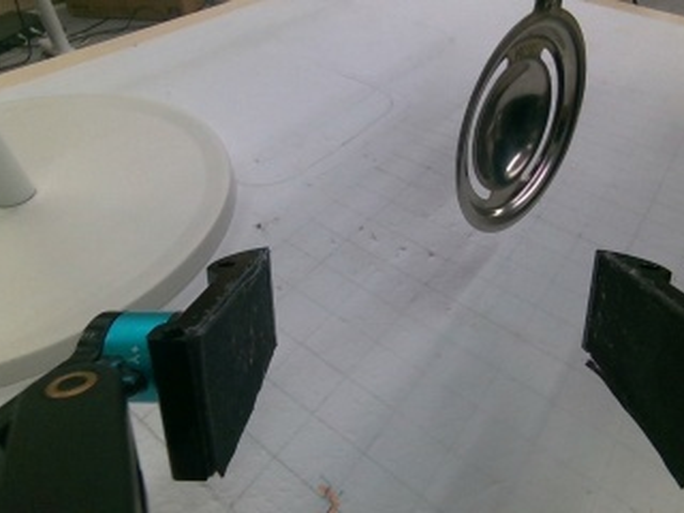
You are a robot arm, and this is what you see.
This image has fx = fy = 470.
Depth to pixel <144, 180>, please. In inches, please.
9.9 in.
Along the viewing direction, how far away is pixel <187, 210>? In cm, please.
Its depth is about 23.6 cm.
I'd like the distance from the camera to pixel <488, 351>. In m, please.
Somewhere near 0.187 m.
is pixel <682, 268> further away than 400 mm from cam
no
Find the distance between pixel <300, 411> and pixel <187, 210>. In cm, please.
It comes to 11.9 cm.
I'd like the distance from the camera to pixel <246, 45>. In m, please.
0.397 m.
